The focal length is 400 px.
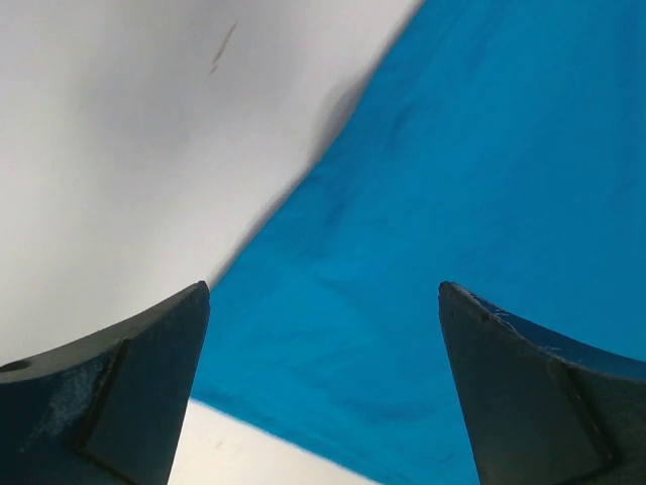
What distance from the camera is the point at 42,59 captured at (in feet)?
0.568

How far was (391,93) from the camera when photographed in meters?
0.213

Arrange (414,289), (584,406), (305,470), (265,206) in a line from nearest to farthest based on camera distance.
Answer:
(584,406)
(265,206)
(414,289)
(305,470)

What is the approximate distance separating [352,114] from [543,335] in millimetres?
156

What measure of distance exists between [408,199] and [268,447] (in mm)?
197

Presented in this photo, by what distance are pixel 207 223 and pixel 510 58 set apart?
0.194 m

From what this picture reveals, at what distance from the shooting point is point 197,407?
10.02 inches

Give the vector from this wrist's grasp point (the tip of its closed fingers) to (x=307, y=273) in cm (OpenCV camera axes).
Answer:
(-1.0, -0.1, 8.9)

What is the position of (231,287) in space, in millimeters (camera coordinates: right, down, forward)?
(-56, 24, 231)

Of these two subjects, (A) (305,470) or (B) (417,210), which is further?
(A) (305,470)

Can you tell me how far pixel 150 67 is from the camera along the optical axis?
0.184 meters

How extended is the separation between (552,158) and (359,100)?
5.27 inches

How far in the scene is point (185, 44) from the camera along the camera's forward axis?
0.604ft

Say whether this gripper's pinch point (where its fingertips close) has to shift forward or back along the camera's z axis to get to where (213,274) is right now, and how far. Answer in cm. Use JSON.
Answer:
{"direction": "forward", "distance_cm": 7.7}

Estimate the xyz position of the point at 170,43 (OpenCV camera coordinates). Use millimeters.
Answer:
(-73, -94, 182)

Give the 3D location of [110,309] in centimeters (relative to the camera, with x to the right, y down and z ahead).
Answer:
(-12.1, 3.6, 22.0)

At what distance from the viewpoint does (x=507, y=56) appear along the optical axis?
0.723ft

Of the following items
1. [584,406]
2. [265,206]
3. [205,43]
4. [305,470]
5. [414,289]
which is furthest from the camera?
[305,470]

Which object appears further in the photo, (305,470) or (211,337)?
(305,470)

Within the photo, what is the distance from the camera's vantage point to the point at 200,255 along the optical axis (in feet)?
0.723

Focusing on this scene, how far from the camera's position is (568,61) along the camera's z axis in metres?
0.230

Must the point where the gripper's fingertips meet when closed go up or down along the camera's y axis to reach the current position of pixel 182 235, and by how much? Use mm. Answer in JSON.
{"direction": "up", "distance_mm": 23}

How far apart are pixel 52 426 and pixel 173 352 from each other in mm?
49

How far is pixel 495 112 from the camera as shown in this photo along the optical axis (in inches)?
9.08

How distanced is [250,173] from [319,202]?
0.042 metres

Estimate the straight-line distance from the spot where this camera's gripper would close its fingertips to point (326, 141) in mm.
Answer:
99
